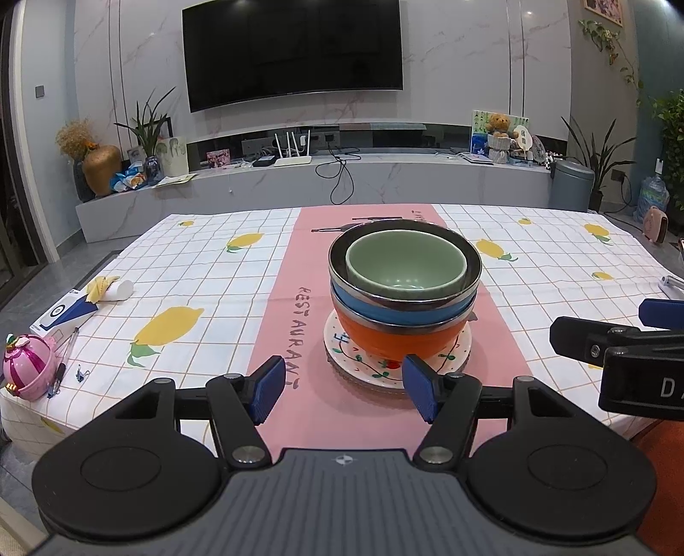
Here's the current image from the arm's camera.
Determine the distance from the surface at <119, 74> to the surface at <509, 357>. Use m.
Around 2.42 meters.
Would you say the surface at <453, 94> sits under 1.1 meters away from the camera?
No.
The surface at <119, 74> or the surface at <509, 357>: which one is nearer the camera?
The surface at <509, 357>.
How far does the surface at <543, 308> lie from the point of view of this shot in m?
Around 0.35 meters.
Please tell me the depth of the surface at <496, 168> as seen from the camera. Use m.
Around 1.47 meters.
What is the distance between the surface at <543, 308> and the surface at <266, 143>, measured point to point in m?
Around 1.70 meters.
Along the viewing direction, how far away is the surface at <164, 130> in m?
Around 1.60 meters.
